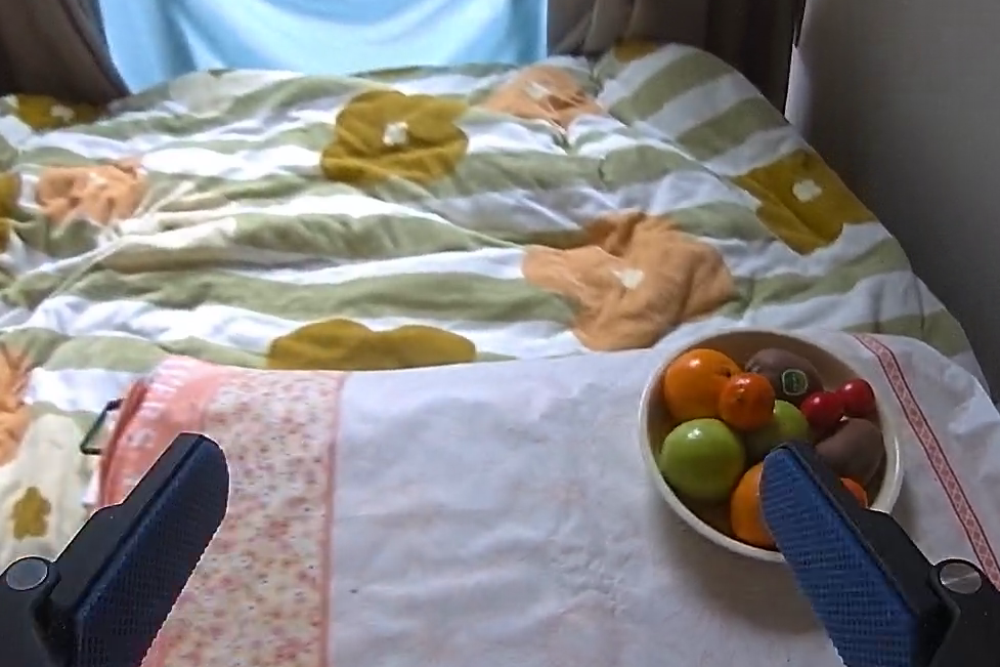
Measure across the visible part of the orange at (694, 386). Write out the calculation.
True span ≈ 5.4 cm
Opposite edges: (675, 420), (714, 351)
Apparent span = √((714 − 675)² + (420 − 351)²) = 79 px
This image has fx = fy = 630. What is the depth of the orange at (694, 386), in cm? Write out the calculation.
Distance from the camera = focal length × true span / apparent span = 630 × 5.4 / 79 = 43.1 cm
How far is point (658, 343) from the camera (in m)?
0.760
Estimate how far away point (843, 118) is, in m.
1.229
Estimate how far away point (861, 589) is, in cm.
7.0
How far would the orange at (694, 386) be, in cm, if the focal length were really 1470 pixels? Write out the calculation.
Distance from the camera = focal length × true span / apparent span = 1470 × 5.4 / 79 = 100.5 cm
